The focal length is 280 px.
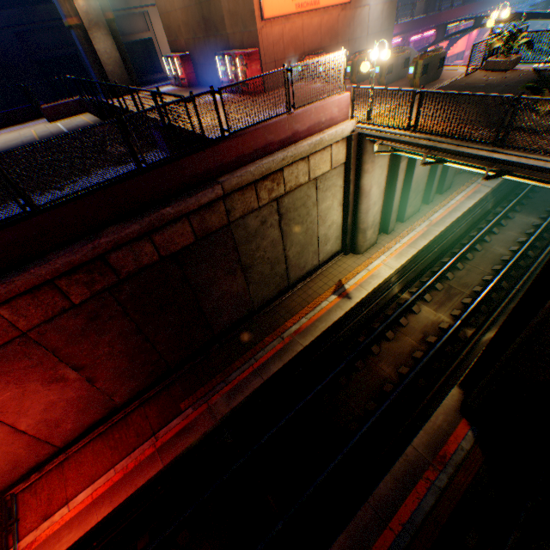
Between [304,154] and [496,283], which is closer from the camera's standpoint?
[304,154]

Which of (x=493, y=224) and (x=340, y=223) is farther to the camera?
(x=493, y=224)

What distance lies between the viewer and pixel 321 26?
16.5 m

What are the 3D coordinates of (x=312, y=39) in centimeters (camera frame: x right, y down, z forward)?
(224, -1414, 1648)

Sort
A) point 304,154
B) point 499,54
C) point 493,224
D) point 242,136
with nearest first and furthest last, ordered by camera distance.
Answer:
point 242,136 < point 304,154 < point 499,54 < point 493,224

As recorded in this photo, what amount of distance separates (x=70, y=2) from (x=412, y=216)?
26.8m

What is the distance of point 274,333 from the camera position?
37.6 ft

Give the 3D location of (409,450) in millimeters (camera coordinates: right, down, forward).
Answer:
(3901, 5098, 7977)

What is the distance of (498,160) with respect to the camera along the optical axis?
25.1ft

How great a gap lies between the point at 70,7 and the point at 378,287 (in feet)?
89.9

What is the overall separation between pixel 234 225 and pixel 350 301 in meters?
6.24

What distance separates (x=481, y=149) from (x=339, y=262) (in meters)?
7.38

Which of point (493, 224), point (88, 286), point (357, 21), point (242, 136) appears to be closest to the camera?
point (88, 286)

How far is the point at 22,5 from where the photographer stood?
24.6m

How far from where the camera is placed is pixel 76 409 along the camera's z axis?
8.73 meters

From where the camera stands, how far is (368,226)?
1330 cm

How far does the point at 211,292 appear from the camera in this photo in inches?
396

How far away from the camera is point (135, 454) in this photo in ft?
29.2

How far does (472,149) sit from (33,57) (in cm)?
3808

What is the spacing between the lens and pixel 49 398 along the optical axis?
26.2ft

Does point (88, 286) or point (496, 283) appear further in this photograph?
point (496, 283)

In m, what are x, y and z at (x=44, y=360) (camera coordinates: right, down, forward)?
(-6.16, 2.28, 7.34)

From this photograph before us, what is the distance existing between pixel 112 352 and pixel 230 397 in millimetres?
4192
